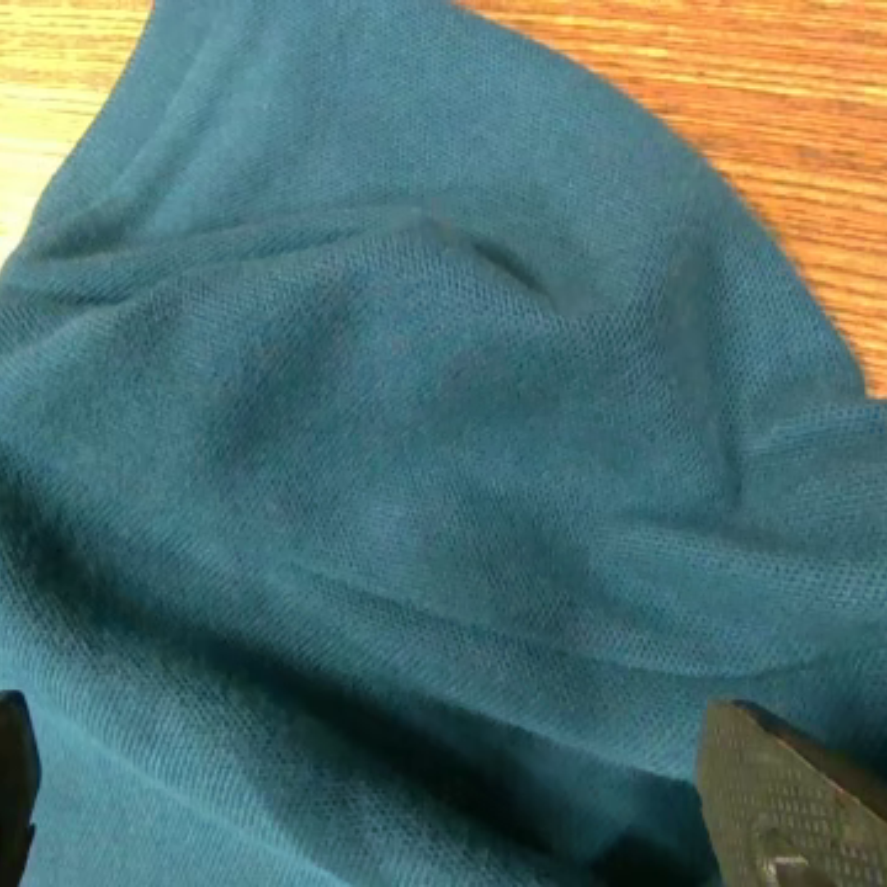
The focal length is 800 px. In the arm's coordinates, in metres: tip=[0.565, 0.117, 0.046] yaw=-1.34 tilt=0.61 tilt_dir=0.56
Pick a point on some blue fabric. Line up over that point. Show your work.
Blue fabric: pixel (388, 476)
Spot straight below the gripper: (446, 676)
Error right in the image ≈ -0.010 m
Error up in the image ≈ 0.036 m
Image right, in the arm's axes = (cos(yaw), sin(yaw)) = (cos(-1.34), sin(-1.34)) = (0.229, -0.973)
Image up, in the arm's axes = (-sin(yaw), cos(yaw)) = (0.973, 0.229)
Move = error right · image right + error up · image up = -0.010 · (0.229, -0.973) + 0.036 · (0.973, 0.229) = (0.033, 0.018) m
Target = tip + move = (0.565, 0.117) + (0.033, 0.018) = (0.598, 0.135) m
Length of the move = √(0.033² + 0.018²) = 0.038 m
Lined up to begin with (within 0.02 m)? 0.038 ≥ 0.02, so no
